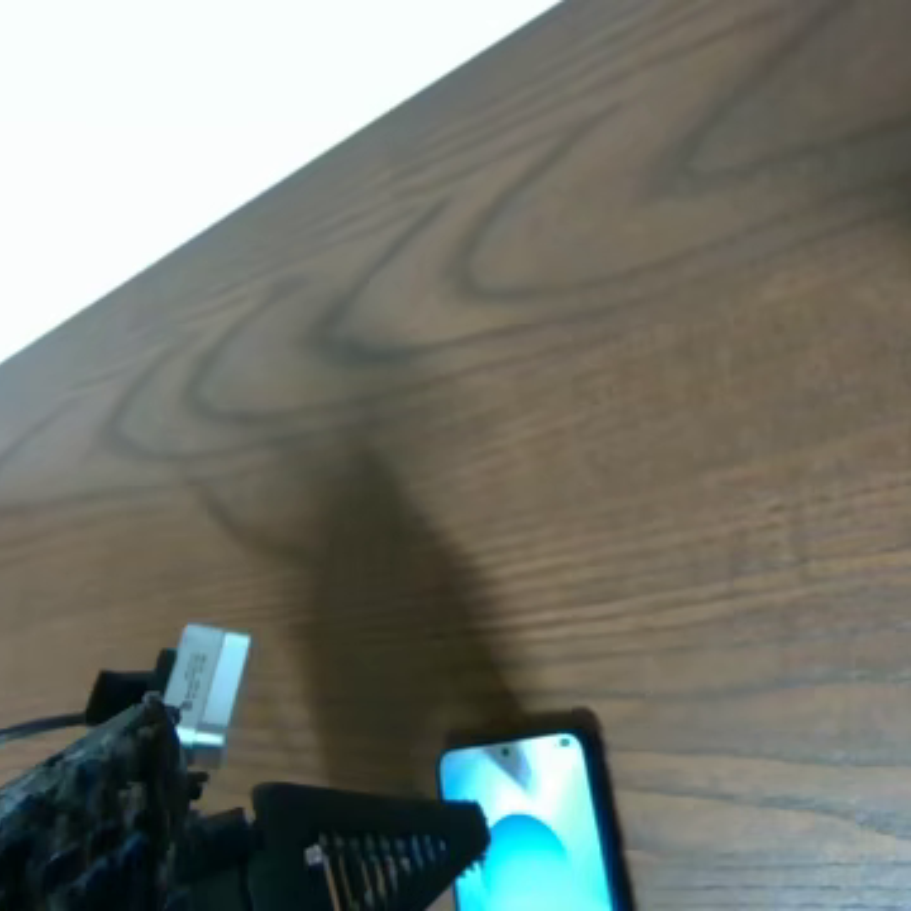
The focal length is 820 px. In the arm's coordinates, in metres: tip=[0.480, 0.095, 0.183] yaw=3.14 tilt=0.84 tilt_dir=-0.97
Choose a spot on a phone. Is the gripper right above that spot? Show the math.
Phone: at (530, 773)
Going straight down, the gripper lands at: (901, 688)
Offset right in the image ≈ -0.132 m
Offset up in the image ≈ -0.035 m
Image right, in the arm's axes = (cos(yaw), sin(yaw)) = (cos(3.14), sin(3.14)) = (-1.000, 0.002)
Image up, in the arm's axes = (-sin(yaw), cos(yaw)) = (-0.002, -1.000)
Move = offset right · image right + offset up · image up = -0.132 · (-1.000, 0.002) + (-0.035) · (-0.002, -1.000) = (0.132, 0.035) m
New position = tip + move = (0.480, 0.095) + (0.132, 0.035) = (0.612, 0.130) m
Length of the move = √(0.132² + 0.035²) = 0.137 m
Lined up (within 0.02 m)? 0.137 ≥ 0.02, so no
